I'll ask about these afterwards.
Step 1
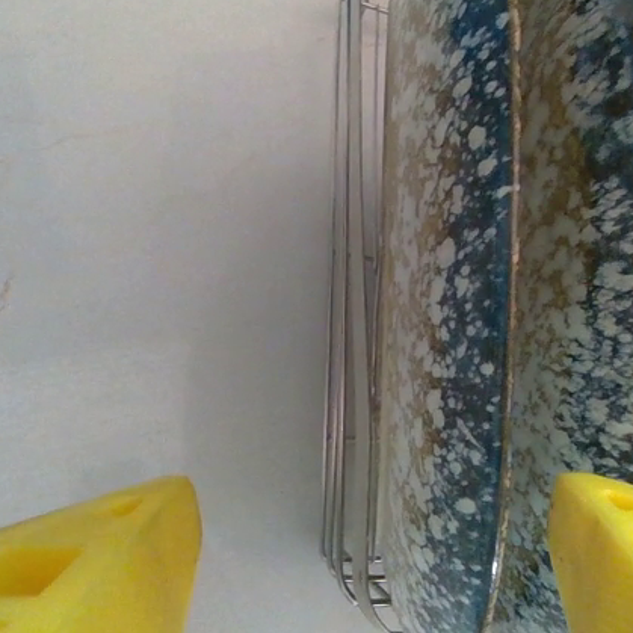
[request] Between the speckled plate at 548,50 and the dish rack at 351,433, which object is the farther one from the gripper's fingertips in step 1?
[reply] the dish rack
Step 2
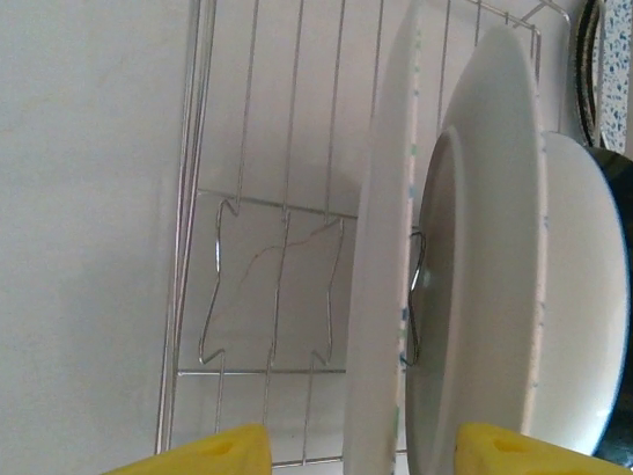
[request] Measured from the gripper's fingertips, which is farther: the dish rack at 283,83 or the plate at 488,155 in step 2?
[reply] the dish rack
